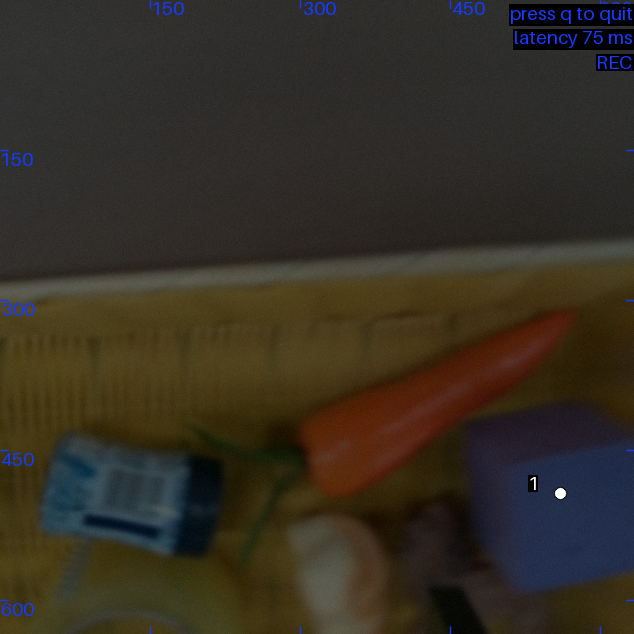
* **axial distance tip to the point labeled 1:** 0.150m
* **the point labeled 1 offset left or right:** right 0.140m
